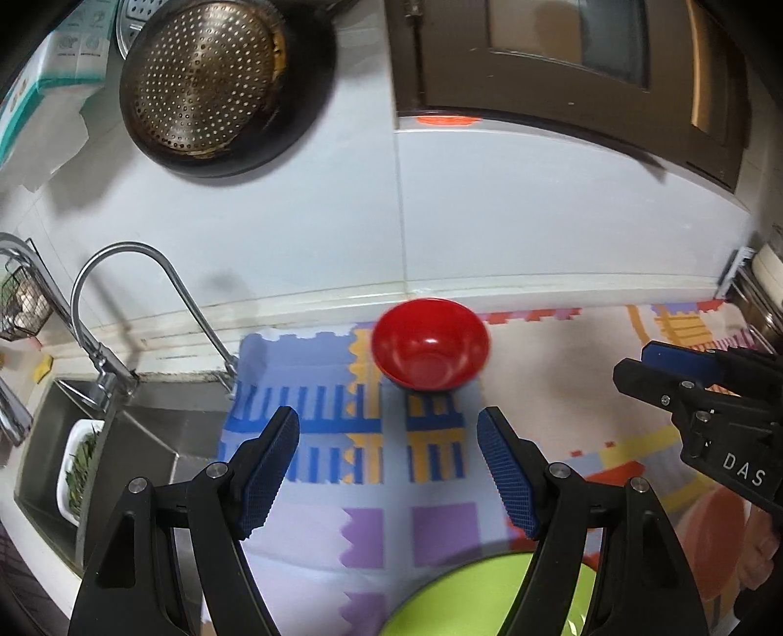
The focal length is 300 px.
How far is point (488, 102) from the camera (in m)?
0.24
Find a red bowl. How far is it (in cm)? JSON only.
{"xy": [431, 350], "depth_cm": 33.9}
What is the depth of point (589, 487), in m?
0.06
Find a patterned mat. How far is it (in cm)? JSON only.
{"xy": [313, 431], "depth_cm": 30.1}
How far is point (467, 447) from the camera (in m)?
0.28
